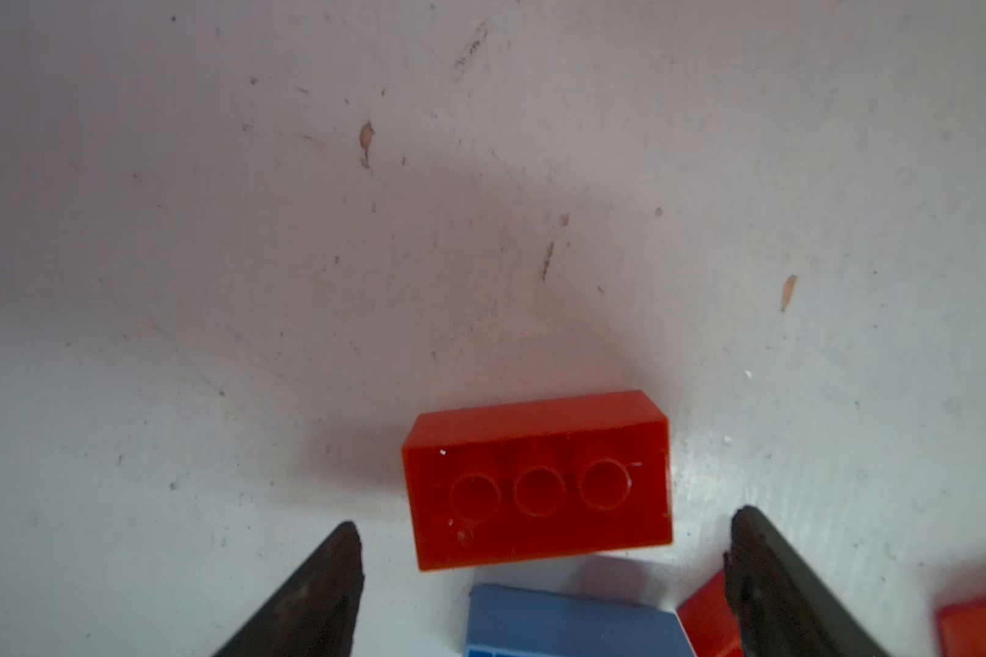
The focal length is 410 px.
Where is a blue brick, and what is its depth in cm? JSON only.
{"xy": [575, 641], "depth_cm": 11.3}
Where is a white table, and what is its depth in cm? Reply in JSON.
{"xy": [208, 209], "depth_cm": 11.1}
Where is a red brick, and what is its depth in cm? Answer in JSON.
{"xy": [536, 483], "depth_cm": 10.4}
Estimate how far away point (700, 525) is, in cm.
12.7
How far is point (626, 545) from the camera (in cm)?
10.3
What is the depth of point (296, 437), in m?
0.121
